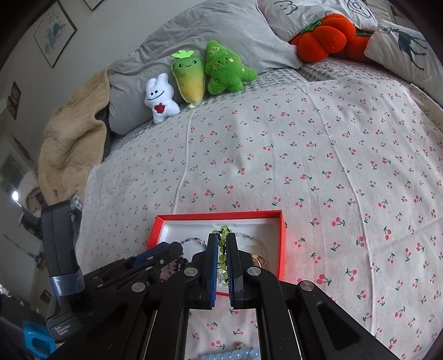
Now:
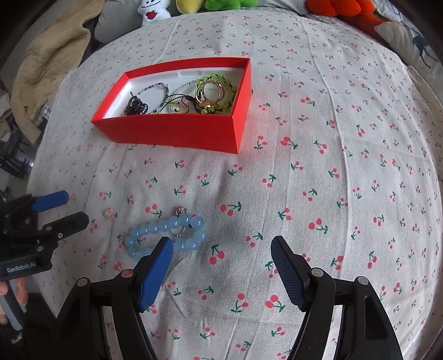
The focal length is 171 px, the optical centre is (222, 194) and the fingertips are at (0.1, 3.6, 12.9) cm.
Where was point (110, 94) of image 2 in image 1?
[153, 236]
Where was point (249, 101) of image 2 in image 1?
[285, 238]
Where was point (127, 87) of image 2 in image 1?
[164, 230]
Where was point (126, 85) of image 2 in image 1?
[164, 227]
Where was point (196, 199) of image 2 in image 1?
[251, 337]
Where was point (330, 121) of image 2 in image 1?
[359, 238]
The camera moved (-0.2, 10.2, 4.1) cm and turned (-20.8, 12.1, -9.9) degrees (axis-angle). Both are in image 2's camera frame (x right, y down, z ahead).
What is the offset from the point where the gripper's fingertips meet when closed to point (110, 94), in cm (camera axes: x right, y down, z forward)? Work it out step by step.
Match in image 1: (153, 236)
Lens distortion: too large to triangulate
Depth by eye ≈ 16.2 cm
Right of the camera ≈ -14.8 cm
Down from the camera ≈ -13.3 cm
Offset = (right, down, depth) − fingertips = (-14.8, -13.3, 16.2) − (0.1, 3.6, 12.9) = (-14.9, -16.9, 3.3) cm
Is that point where the fingertips would close? no
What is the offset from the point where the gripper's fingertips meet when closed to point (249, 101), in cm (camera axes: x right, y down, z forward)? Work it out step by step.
Match in image 1: (285, 238)
Lens distortion: too large to triangulate
Depth by eye ≈ 17.4 cm
Right of the camera ≈ 3.1 cm
Down from the camera ≈ -10.8 cm
Offset = (right, down, depth) − fingertips = (3.1, -10.8, 17.4) − (0.1, 3.6, 12.9) = (3.0, -14.4, 4.5) cm
Is that point where the fingertips would close? no
